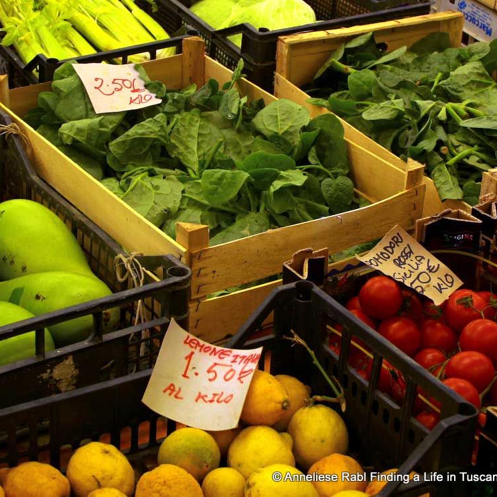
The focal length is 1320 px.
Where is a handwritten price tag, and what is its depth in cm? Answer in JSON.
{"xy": [200, 381], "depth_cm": 118.9}
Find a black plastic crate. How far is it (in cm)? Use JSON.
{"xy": [131, 417], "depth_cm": 119.8}
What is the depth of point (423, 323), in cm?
132.5
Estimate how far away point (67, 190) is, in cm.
152.0
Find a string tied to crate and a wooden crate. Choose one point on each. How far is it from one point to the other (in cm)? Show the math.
String tied to crate: pixel (136, 281), depth ≈ 130.9 cm
Wooden crate: pixel (196, 237), depth ≈ 132.9 cm
Offset across the image ≈ 7.5 cm
Depth offset = 132.9 - 130.9 = 2.0 cm
Straight-line distance = √(offset across the image² + depth offset²) = √(7.5² + 2.0²) = 7.8 cm
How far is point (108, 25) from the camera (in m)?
1.97
